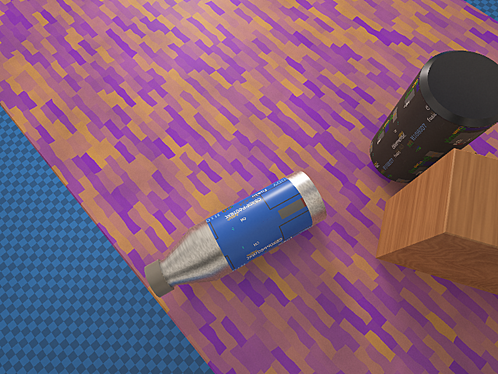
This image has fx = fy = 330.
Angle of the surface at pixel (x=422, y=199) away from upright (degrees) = 0
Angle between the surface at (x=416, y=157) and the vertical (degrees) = 0
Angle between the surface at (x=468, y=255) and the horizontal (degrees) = 90
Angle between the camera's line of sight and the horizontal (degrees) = 71
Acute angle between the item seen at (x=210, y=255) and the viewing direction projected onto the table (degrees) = 66
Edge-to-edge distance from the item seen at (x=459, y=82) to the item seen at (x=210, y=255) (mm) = 81
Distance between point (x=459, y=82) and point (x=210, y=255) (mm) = 227
